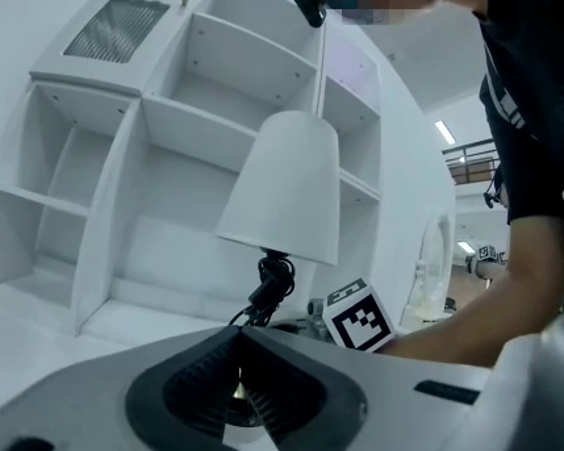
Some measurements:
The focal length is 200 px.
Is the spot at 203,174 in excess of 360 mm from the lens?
yep
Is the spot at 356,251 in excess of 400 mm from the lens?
yep
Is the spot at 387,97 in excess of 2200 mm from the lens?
nope
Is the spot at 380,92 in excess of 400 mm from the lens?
yep
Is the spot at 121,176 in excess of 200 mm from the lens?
yep
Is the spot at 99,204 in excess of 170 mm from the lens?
yep
